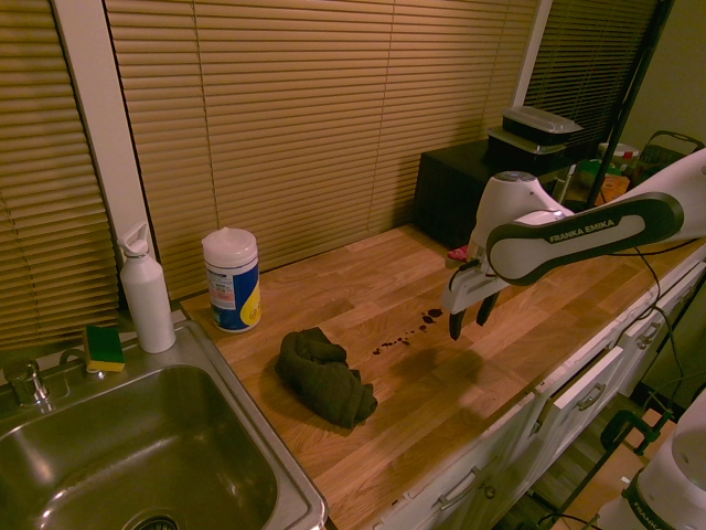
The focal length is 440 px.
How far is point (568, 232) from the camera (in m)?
0.589
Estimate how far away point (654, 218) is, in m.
0.524
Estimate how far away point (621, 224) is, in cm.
54.8
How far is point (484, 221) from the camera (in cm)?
75.8
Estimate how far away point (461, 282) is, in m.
0.783
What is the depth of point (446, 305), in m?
0.813
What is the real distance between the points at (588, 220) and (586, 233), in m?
0.017
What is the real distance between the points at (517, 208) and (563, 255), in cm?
14.5
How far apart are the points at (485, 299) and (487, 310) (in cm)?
2.5
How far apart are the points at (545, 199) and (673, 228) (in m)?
0.209
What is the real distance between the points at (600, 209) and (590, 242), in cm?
4.4
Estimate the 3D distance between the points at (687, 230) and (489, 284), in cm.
35.4
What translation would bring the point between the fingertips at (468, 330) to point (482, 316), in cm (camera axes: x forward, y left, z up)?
1.0, -3.3, 2.9
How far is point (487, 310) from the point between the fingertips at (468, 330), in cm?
5.7
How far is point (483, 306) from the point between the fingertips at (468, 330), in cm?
6.1
